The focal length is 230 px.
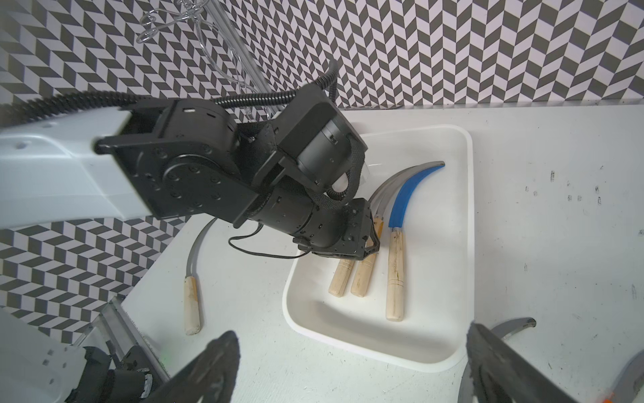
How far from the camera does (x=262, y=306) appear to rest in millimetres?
400

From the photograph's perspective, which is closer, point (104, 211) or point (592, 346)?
point (104, 211)

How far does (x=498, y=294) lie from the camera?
0.293m

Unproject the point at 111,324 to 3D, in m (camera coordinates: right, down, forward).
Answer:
(-0.522, 0.249, 0.519)

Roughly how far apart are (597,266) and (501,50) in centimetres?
36.9

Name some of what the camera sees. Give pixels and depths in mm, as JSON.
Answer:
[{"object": "white storage box", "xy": [469, 209], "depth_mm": 295}]

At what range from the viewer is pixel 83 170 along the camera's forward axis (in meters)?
0.126

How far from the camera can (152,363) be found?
0.414 meters

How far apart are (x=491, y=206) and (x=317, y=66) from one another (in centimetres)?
55.0

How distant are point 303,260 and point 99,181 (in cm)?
26.4

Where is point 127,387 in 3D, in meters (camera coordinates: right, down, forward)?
(-0.335, 0.266, 0.359)

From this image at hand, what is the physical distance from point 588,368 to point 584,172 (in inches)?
10.22

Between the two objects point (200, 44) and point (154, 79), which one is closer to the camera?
point (154, 79)

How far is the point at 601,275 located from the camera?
26.8cm

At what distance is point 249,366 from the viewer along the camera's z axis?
1.160 ft

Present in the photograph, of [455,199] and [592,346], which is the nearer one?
[592,346]

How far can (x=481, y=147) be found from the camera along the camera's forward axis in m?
0.426

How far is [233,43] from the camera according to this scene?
0.687 m
